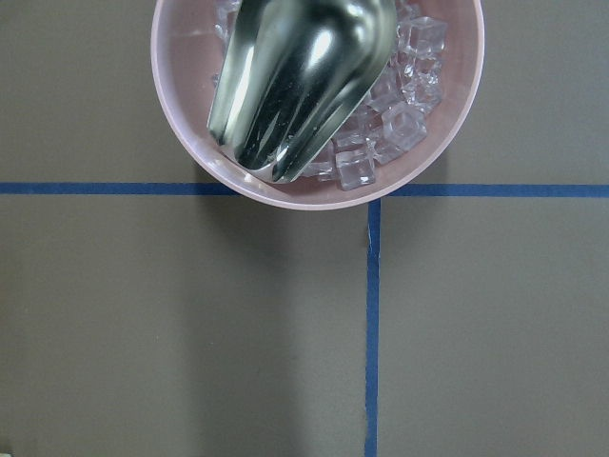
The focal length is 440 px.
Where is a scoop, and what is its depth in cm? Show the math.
Location: (303, 61)
Edges: (226, 59), (361, 100)
Apparent size = √((361 − 226)² + (100 − 59)²) = 141 px
Physical size ≈ 9.1 cm
Depth = focal length × physical size / apparent size = 440 × 9.1 / 141 = 28.4 cm
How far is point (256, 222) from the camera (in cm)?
36.5
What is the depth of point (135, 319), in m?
0.373
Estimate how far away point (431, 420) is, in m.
0.359
